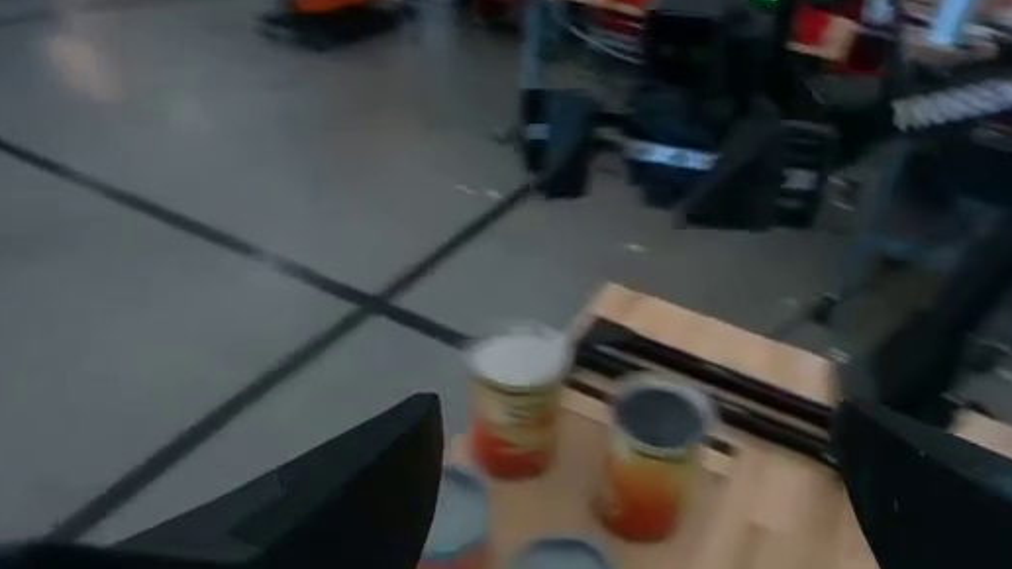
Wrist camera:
How long would the can at (663, 416) be if I held it up to a ruler?
[a] 0.035 m [b] 0.061 m [c] 0.108 m [d] 0.020 m
=> c
the can at (663, 416) how wide
[a] 0.053 m [b] 0.027 m
=> a
